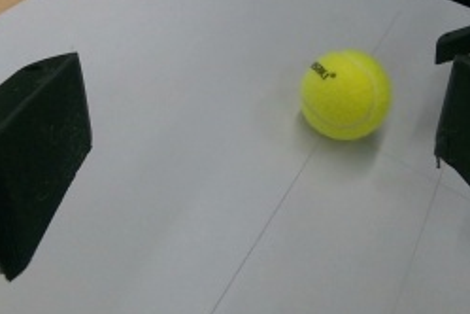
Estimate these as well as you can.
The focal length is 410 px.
Does the ball at (346, 93) measure less than 4in from side to side? Write 1 for yes and 0 for no. 1
